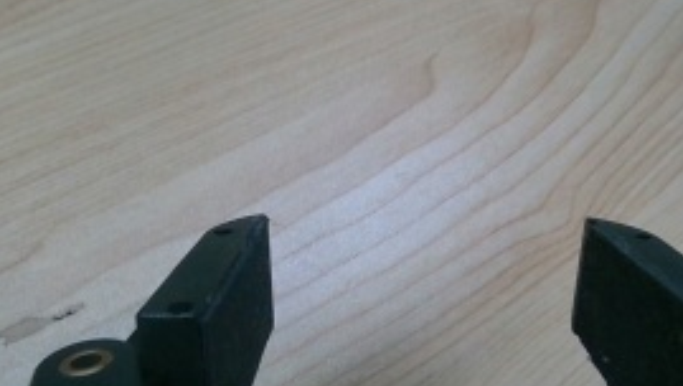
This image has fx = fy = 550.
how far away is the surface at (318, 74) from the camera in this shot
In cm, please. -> 18.5 cm
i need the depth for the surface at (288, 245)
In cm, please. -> 15.0 cm
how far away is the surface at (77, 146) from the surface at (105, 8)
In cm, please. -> 5.7 cm
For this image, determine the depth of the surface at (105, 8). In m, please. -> 0.191 m
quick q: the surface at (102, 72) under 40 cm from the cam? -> yes
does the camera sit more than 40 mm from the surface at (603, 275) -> yes
